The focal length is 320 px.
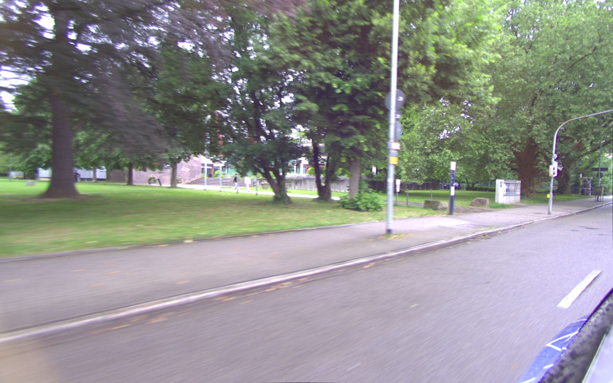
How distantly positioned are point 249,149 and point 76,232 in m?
8.03

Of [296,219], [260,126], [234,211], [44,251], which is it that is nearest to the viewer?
[44,251]

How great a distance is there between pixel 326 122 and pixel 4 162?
289ft

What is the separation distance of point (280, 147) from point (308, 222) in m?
5.07

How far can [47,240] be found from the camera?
20.4ft

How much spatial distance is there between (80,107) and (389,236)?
1005cm

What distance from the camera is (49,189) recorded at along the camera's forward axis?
1460 cm

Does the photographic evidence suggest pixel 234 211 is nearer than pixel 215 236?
No

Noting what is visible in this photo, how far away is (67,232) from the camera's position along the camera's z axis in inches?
276

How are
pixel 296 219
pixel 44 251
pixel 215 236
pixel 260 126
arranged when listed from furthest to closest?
1. pixel 260 126
2. pixel 296 219
3. pixel 215 236
4. pixel 44 251

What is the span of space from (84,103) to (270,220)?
6.49 metres

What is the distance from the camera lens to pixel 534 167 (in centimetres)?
3041

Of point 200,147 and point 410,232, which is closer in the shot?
point 410,232

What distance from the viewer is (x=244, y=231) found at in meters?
8.23

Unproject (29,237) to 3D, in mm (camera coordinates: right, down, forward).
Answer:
(-5489, 973, 6384)

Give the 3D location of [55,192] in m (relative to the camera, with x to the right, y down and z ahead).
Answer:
(-11.40, 0.20, 14.62)

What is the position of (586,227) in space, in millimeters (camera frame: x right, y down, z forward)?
(11309, 1497, 12592)

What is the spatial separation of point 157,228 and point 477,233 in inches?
381

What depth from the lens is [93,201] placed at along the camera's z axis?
1411 centimetres

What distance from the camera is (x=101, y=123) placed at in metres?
7.90

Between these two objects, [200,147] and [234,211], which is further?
[200,147]

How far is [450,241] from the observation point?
30.0ft

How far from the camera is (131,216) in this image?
401 inches
